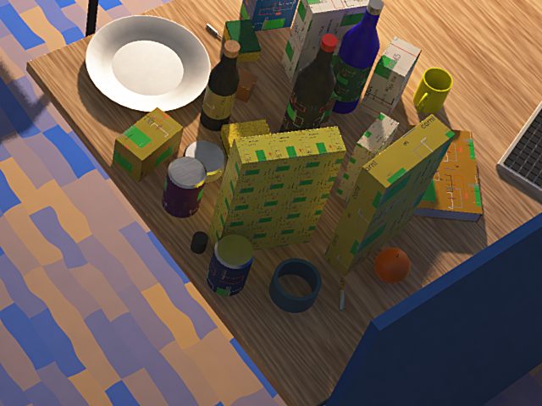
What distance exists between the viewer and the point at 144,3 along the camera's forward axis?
12.304ft

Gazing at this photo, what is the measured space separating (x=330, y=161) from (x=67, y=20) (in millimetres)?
1763

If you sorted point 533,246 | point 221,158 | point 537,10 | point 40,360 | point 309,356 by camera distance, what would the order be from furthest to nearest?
point 40,360, point 537,10, point 221,158, point 309,356, point 533,246

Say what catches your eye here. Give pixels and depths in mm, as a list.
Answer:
- box (388,194): 2111 mm

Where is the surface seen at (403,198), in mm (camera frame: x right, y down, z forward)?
(244, -9, 2222)

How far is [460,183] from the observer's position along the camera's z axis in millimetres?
2462

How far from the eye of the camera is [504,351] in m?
2.706

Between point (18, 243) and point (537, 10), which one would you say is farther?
point (18, 243)

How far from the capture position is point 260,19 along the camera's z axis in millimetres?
2598

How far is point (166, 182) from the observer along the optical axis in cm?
227.1

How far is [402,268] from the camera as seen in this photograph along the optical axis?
229.0 cm

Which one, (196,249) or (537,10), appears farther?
(537,10)

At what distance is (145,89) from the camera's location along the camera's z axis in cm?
247.9

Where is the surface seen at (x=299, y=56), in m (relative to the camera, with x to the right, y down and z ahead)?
(0.059, -0.304, 2.495)

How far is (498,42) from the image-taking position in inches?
108.31

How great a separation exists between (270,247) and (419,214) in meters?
0.325

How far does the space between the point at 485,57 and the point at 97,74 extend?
2.884ft

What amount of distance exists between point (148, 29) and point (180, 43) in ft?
0.248
